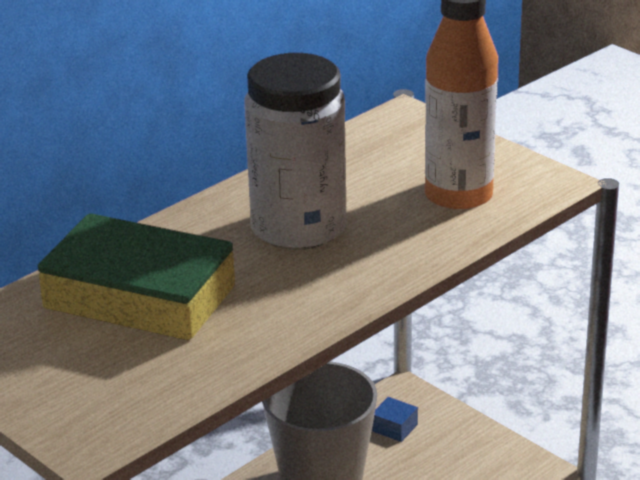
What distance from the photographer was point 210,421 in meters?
1.023

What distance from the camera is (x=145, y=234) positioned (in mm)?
1130

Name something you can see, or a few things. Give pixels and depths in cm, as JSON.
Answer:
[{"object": "sponge", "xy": [137, 275], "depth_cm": 108.8}, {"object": "block", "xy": [395, 419], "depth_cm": 141.4}]

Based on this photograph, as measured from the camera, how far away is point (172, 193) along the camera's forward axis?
1.868 m

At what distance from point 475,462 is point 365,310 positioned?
0.328 meters

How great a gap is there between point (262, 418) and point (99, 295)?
0.403 meters

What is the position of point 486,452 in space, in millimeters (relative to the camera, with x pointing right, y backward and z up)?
(135, -1405, -172)

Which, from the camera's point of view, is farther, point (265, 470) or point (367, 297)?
point (265, 470)

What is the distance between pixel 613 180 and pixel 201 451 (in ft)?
1.386

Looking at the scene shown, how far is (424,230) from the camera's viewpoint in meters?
1.191

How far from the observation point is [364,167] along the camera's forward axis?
49.89 inches

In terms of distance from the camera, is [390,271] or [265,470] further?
[265,470]

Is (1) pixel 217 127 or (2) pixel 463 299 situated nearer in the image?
(2) pixel 463 299

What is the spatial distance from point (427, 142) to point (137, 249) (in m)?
0.225

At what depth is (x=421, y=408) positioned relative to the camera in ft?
4.777

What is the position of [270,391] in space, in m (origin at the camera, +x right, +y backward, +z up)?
(-0.030, -1.053, -0.092)

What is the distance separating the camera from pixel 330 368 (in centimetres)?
136.1

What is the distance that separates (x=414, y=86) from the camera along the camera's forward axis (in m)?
2.076
